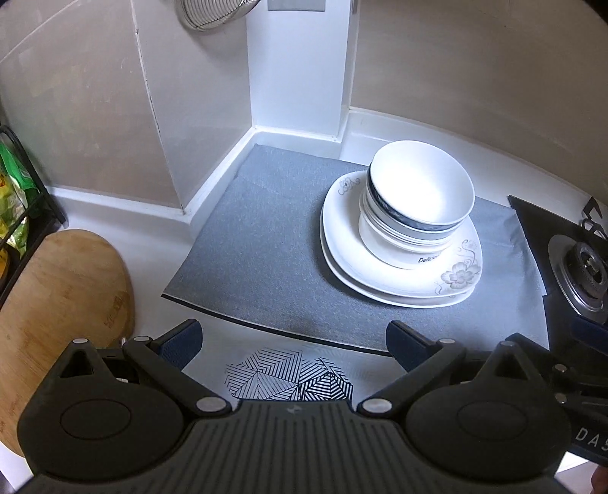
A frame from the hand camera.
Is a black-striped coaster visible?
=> Yes.
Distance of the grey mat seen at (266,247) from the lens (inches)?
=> Approx. 14.3 inches.
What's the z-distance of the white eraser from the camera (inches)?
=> I can't see the white eraser here.
